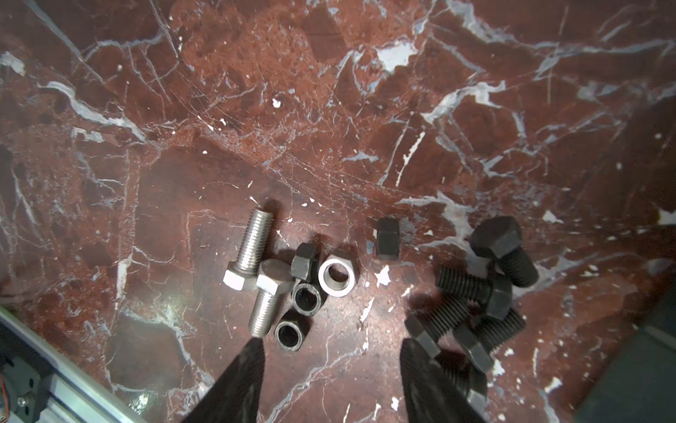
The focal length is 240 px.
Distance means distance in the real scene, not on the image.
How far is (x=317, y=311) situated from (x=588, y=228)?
155 mm

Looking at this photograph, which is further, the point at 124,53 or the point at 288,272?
the point at 124,53

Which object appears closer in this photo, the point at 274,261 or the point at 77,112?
the point at 274,261

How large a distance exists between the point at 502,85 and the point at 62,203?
0.355 m

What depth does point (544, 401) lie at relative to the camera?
5.41 inches

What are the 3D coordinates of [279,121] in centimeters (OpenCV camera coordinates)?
(-3.4, -5.7, 15.9)

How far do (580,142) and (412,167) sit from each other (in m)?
0.082

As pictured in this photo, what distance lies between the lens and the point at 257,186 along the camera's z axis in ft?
0.551

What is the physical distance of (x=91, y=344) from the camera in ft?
0.748

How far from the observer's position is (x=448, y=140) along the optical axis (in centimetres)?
13.5

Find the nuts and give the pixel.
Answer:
[307,296]

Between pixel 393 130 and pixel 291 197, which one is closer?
pixel 393 130

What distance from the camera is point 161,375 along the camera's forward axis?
21.0cm

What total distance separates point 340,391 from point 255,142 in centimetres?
17.3

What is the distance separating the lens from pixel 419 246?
145 millimetres

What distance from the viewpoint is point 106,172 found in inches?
7.93

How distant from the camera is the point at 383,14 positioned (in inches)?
5.40

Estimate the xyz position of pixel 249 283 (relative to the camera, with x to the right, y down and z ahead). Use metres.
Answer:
(-0.052, 0.043, 0.155)
